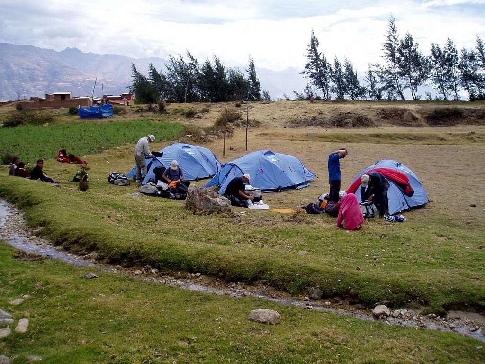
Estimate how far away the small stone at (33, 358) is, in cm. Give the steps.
Edges: (25, 358), (42, 358)
True size: about 19.3 cm
Size in the image = 42 - 25 = 17 px
Focal length: about 430 px
Depth = focal length * true size / size in the image = 430 * 19.3 / 17 = 488.2 cm
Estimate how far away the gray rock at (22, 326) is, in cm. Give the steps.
Edges: (22, 318), (22, 333)
True size: about 19.7 cm
Size in the image = 333 - 318 = 15 px
Depth = focal length * true size / size in the image = 430 * 19.7 / 15 = 564.7 cm
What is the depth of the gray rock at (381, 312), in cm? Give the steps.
Edges: (371, 311), (390, 311)
True size: about 27.7 cm
Size in the image = 390 - 371 = 19 px
Depth = focal length * true size / size in the image = 430 * 27.7 / 19 = 626.9 cm
